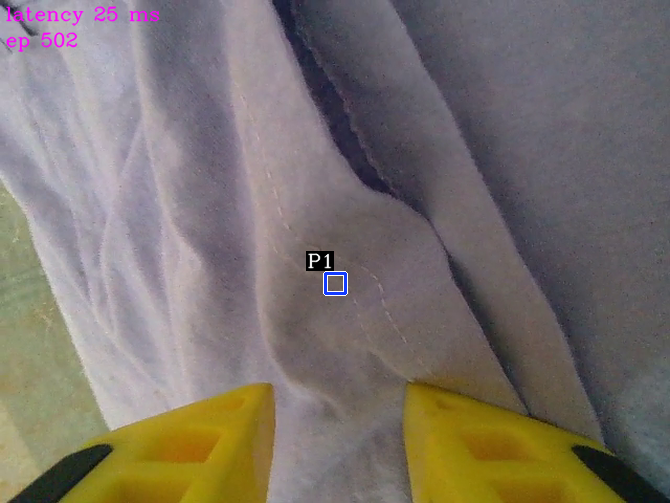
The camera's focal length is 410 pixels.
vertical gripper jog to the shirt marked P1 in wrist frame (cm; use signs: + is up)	+3
